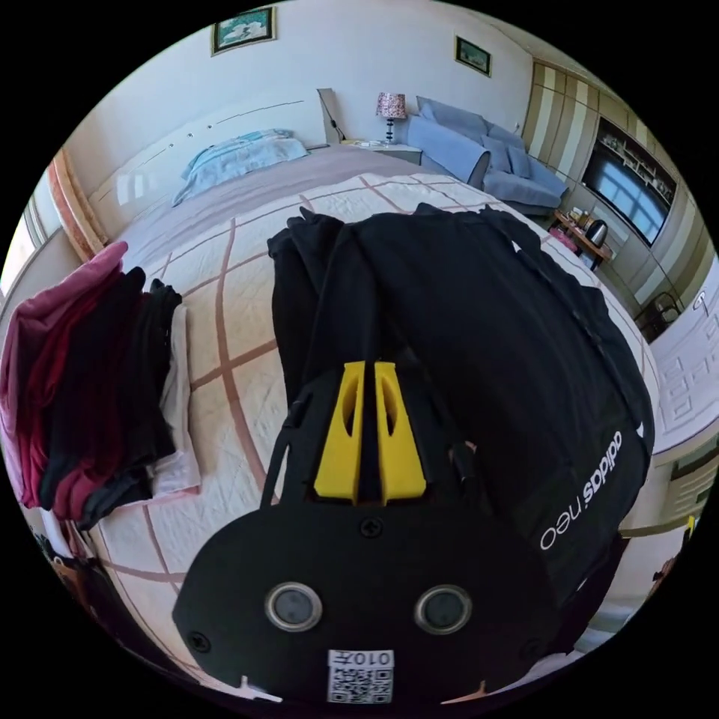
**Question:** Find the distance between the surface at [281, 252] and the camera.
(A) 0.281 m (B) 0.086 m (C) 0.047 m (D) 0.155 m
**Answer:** (A)

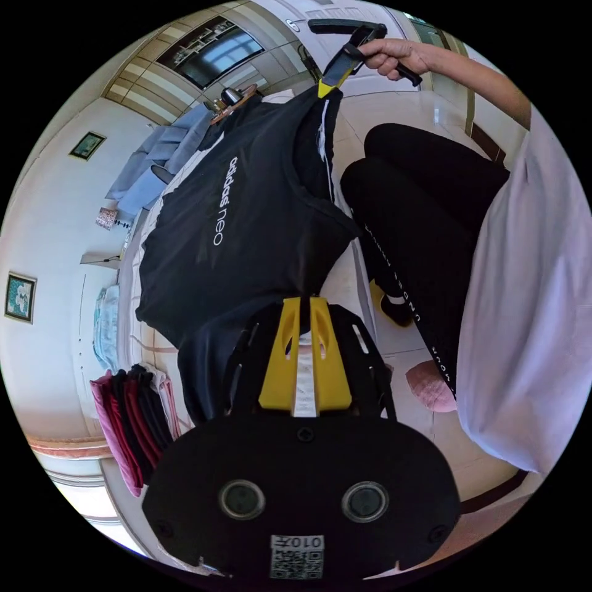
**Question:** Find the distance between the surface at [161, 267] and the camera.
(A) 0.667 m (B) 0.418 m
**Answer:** (B)

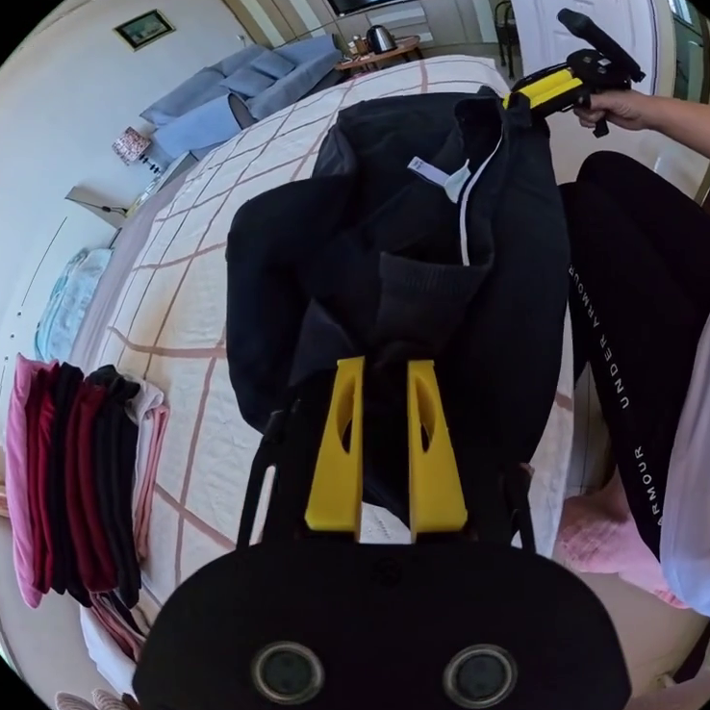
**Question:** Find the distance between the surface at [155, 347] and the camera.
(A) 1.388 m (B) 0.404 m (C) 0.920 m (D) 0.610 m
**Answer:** (B)

